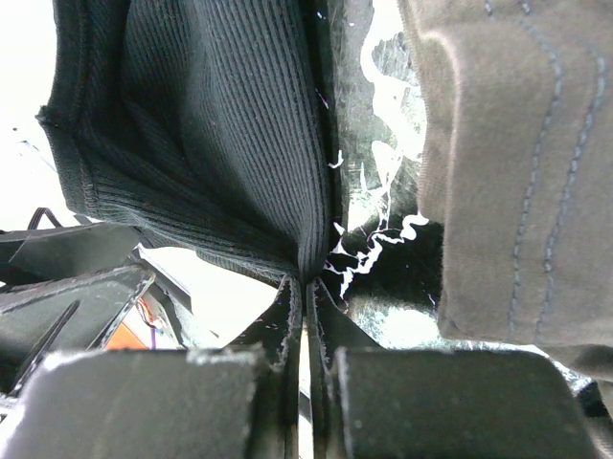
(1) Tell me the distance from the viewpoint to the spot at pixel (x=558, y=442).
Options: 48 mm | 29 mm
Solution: 29 mm
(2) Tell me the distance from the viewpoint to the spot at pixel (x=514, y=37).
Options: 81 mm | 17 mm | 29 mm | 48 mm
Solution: 48 mm
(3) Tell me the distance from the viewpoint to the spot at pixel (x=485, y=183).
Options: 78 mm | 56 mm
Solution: 56 mm
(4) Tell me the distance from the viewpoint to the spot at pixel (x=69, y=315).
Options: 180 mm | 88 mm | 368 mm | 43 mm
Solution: 180 mm
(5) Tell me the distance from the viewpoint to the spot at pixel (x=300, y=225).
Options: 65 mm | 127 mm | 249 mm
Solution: 127 mm
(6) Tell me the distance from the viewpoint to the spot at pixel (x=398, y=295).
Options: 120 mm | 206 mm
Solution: 120 mm
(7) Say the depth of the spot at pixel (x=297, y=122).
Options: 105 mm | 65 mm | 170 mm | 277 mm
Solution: 105 mm
